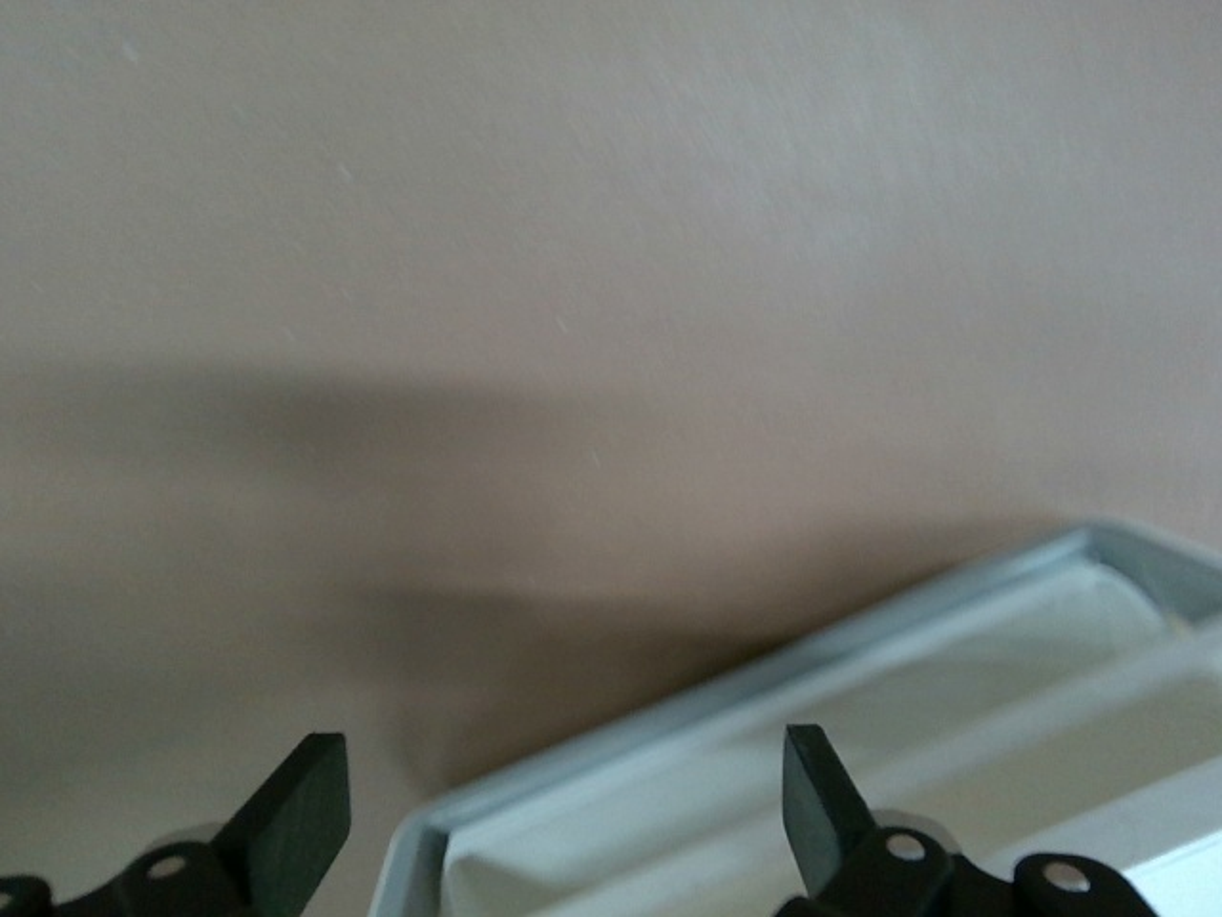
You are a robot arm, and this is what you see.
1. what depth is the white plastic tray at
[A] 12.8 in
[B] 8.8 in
B
